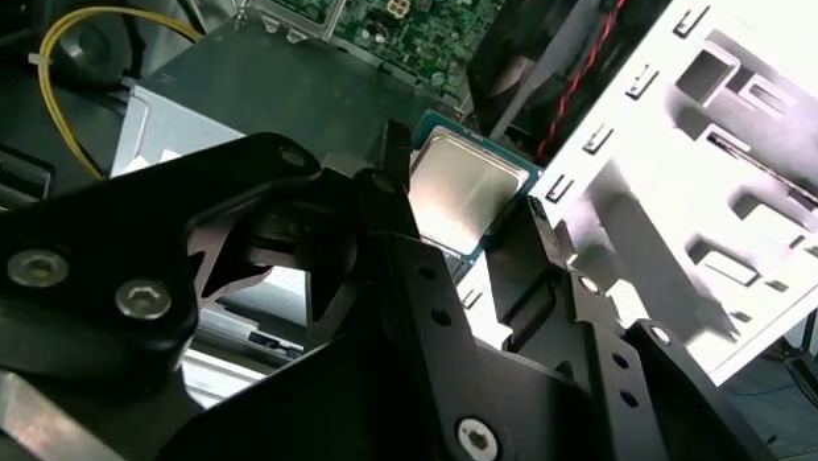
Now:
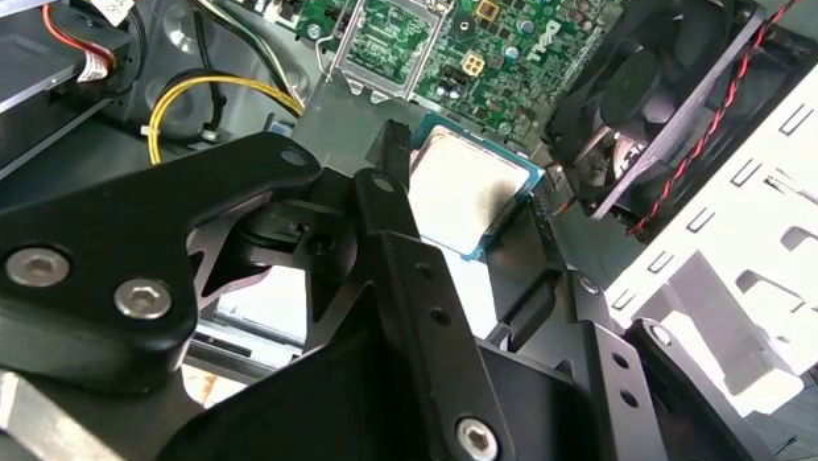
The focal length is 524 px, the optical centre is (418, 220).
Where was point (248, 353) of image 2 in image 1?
hidden
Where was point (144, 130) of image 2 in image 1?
[32, 58]
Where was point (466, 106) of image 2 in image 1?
[396, 53]
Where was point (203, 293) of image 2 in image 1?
on the gripper
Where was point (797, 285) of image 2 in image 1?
[750, 256]
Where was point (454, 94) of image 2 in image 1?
[380, 38]
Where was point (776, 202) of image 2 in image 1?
[727, 167]
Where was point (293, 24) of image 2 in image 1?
out of view
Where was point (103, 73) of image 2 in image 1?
out of view
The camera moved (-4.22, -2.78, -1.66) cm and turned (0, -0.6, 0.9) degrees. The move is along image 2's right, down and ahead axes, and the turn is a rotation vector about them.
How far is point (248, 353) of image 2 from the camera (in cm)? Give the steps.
In image 1: hidden, so can't triangulate
Estimated depth ≈ 23.6 cm
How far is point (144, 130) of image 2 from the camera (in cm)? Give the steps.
In image 1: (32, 58)
Lens distortion: small
Corrected for the turn = (32, 58) rotated by (0, 0.6, -0.9) degrees = (38, 65)
Shift in x = 38 - 144 = -106 px
Pixels from centre = 38 - 418 = -380 px
Depth = (focal length · move right - pixels from centre · move ahead) / shift = (524 · (-4.22) - (-380) · (-1.66)) / (-106) = (-2211.28 - 630.8) / (-106) = -2842.08 / (-106) = 26.8 cm
